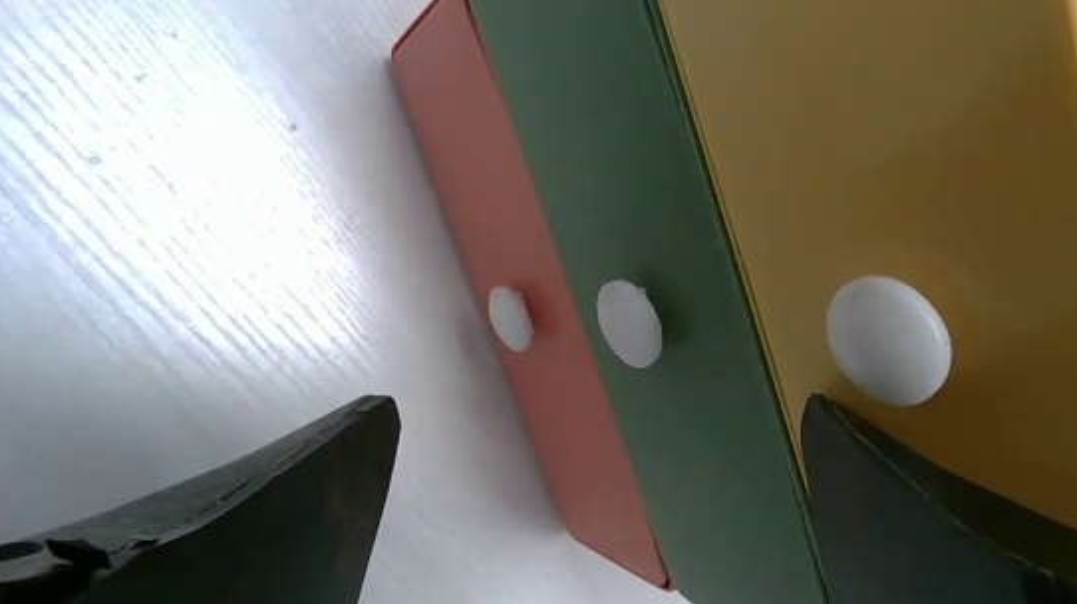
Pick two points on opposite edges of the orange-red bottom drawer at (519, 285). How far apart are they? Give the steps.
Real size ≈ 18.7 cm
Edge pixels: (421, 14), (620, 565)
Size in pixels = √((620 - 421)² + (565 - 14)²) = 586 px
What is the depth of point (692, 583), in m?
0.226
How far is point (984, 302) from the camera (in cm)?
11.1
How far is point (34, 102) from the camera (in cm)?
21.1
